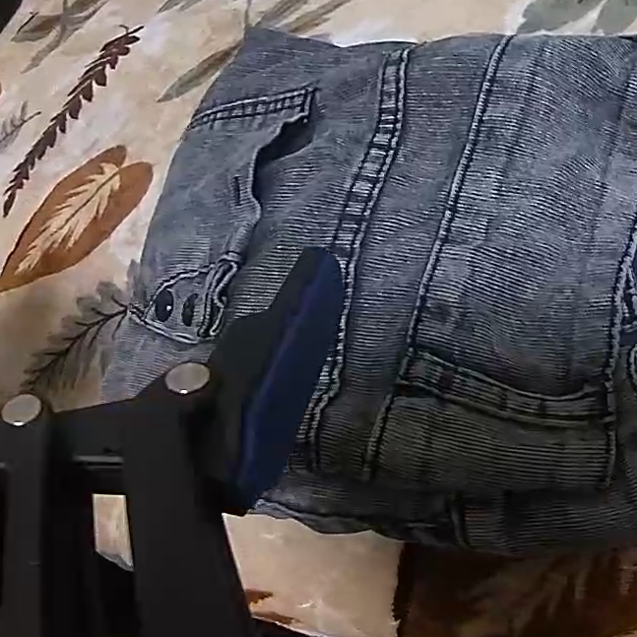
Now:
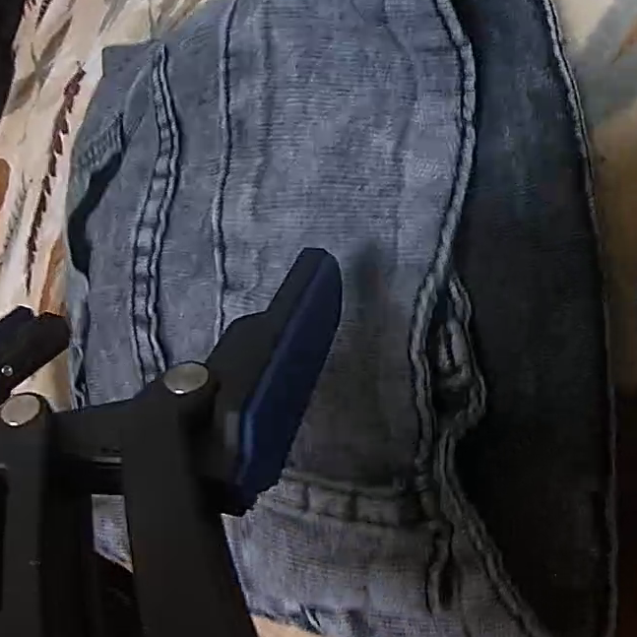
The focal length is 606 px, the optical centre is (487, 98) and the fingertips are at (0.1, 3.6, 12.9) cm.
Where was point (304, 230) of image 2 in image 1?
[538, 212]
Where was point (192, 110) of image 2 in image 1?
[424, 109]
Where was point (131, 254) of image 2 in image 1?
[343, 197]
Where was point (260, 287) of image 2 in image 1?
[484, 245]
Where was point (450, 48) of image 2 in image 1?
out of view
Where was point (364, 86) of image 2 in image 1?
[579, 134]
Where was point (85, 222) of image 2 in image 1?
[271, 160]
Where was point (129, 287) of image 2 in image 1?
[333, 223]
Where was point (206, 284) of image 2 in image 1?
[422, 235]
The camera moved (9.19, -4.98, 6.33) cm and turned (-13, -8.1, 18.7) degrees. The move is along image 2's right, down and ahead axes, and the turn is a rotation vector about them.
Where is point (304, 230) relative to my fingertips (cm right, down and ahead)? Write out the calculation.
Match in image 1: (538, 212)
Lens distortion: small
Without the rotation = (538, 212) rotated by (13, 8.1, -18.7) degrees = (636, 40)
Shift in x = 636 - 304 = 332 px
Pixels from centre = 636 - 487 = 149 px
Depth = (focal length * move right - pixels from centre * move ahead) / shift = (606 * 9.19 - 149 * 6.33) / 332 = (5569.14 - 943.17) / 332 = 4625.97 / 332 = 13.9 cm
Right of the camera ~ -4.4 cm
Down from the camera ~ 3.2 cm
Offset = (right, down, depth) - fingertips = (-4.4, 3.2, 13.9) - (0.1, 3.6, 12.9) = (-4.5, -0.4, 1.0) cm
Between the fingers? maybe
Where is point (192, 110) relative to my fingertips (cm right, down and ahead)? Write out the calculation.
Match in image 1: (424, 109)
Lens distortion: too large to triangulate
Depth by eye ~ 16.5 cm
Right of the camera ~ -8.8 cm
Down from the camera ~ 0.4 cm
Offset = (right, down, depth) - fingertips = (-8.8, 0.4, 16.5) - (0.1, 3.6, 12.9) = (-8.9, -3.2, 3.6) cm
Between the fingers? no
